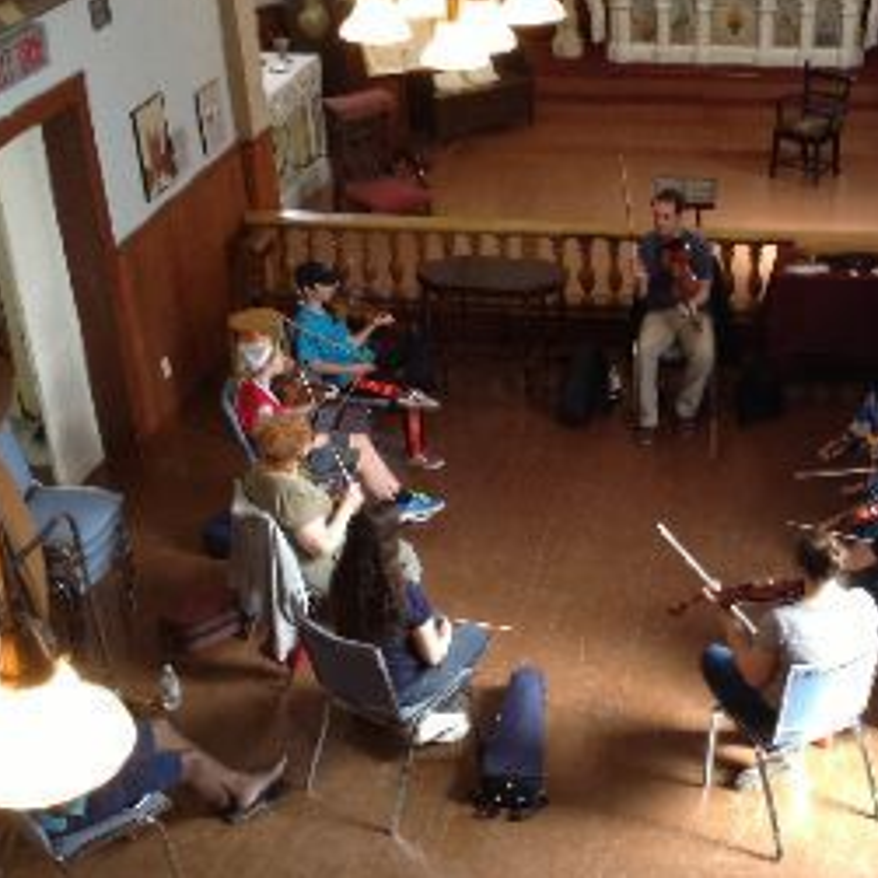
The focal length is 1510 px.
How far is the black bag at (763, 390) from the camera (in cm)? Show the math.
Endpoints: (760, 356), (760, 421)
Physical size ≈ 36.7 cm
Size in the image = 421 - 356 = 65 px
Depth = focal length · physical size / size in the image = 1510 · 36.7 / 65 = 852.6 cm
